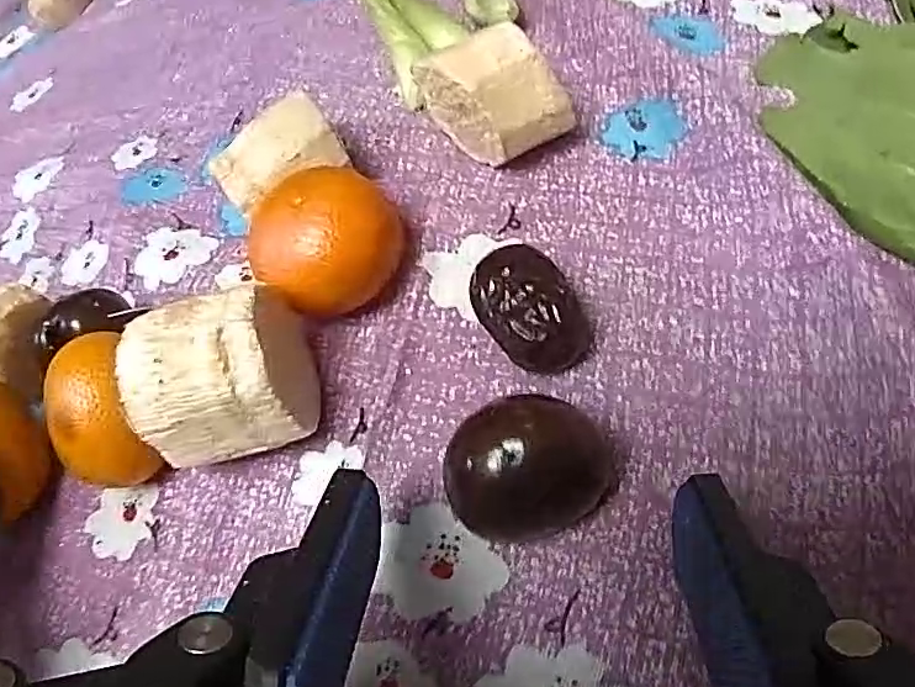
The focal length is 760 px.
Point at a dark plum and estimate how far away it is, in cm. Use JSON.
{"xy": [525, 465], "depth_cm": 11.8}
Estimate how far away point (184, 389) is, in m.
0.125
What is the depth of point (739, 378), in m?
0.140
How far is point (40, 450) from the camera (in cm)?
14.6
